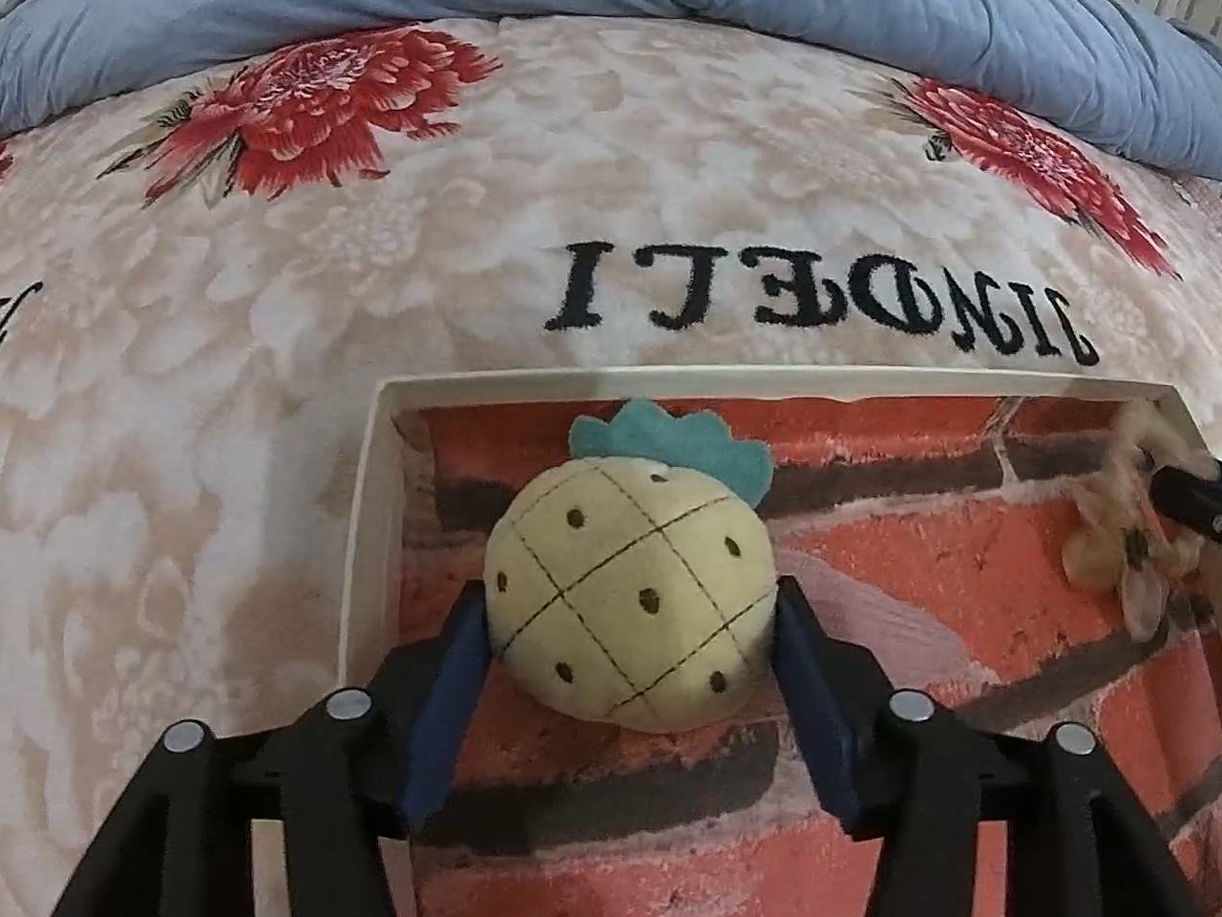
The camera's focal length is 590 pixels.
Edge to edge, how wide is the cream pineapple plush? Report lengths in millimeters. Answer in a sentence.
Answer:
The cream pineapple plush is approximately 55 millimetres in width.
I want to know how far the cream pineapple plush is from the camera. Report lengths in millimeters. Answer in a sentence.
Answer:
The cream pineapple plush is at a depth of 99 millimetres.
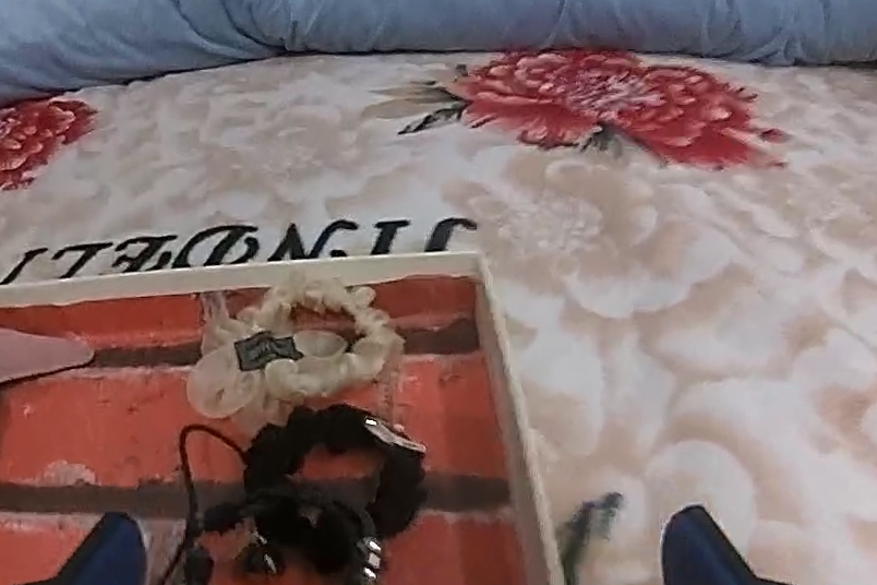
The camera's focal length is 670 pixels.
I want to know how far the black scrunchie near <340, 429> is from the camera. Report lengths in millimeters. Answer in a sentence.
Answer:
The black scrunchie near <340, 429> is at a depth of 229 millimetres.
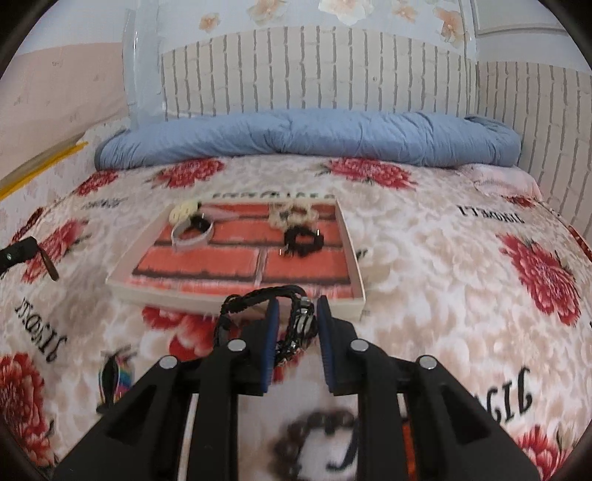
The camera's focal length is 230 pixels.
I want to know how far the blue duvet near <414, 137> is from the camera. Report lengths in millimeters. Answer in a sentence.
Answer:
The blue duvet is at a depth of 669 millimetres.
